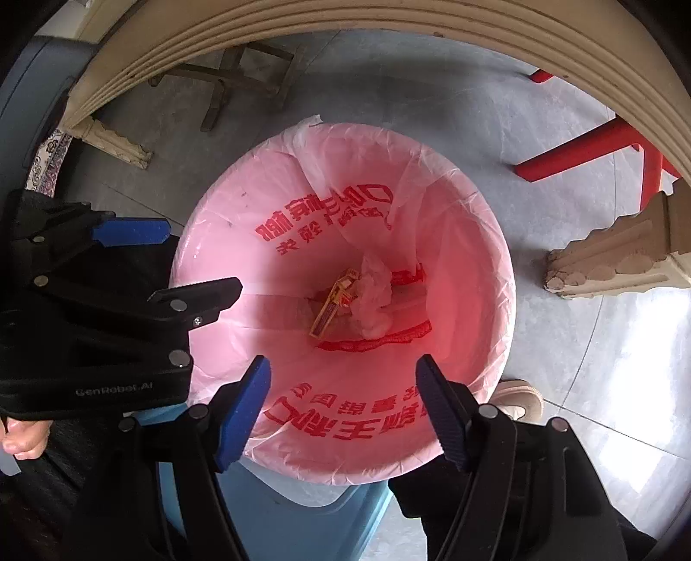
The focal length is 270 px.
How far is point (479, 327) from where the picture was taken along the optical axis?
151mm

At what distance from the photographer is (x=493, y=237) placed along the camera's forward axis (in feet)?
0.431

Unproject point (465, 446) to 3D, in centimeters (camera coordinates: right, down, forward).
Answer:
(3.7, 4.7, 6.4)

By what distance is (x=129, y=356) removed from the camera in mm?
61

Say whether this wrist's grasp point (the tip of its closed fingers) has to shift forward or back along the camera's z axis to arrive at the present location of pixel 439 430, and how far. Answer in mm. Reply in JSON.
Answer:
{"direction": "back", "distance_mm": 44}

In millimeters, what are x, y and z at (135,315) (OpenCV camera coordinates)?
(-70, 8, 70)

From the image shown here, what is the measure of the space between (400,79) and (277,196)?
0.471 metres

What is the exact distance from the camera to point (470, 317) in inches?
6.75

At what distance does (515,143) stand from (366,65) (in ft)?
1.273

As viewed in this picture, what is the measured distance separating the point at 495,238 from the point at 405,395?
0.161 m

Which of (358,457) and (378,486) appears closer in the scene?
(358,457)

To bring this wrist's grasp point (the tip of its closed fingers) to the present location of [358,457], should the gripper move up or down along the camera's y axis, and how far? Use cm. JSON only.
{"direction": "down", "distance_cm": 7.8}

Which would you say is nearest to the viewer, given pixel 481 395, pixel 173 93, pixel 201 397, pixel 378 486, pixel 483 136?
pixel 481 395

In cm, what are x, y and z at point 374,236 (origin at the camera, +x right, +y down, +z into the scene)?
(3.8, -6.6, 31.1)

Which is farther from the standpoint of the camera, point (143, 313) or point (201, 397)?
point (201, 397)

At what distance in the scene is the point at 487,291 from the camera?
142mm

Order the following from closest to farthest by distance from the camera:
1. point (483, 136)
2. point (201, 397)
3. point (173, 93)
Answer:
point (201, 397), point (483, 136), point (173, 93)

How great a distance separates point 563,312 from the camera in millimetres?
332

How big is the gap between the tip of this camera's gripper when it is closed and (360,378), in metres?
0.183

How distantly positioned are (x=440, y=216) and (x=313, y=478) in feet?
0.668

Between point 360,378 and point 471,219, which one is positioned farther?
point 360,378

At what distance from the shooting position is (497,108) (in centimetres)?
37.9

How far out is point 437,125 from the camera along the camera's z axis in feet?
1.351

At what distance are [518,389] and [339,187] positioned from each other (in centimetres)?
36.3

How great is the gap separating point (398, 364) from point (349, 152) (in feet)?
0.759

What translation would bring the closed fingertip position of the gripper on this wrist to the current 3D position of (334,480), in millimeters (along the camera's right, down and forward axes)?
(-6, 89, 14)

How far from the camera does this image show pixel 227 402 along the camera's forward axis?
81mm
